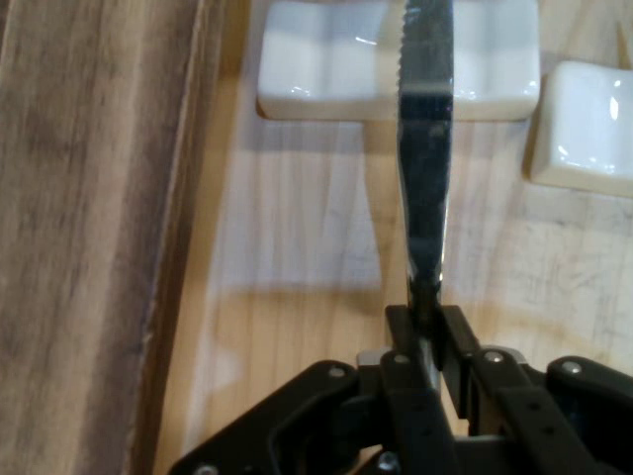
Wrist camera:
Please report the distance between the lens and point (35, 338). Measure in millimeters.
137 mm
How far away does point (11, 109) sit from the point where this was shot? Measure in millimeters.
144 mm
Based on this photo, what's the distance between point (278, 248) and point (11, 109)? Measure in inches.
4.7 in
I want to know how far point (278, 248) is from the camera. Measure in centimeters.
24.4 cm
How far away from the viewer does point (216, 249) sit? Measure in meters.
0.248 m
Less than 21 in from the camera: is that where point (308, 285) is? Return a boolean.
True
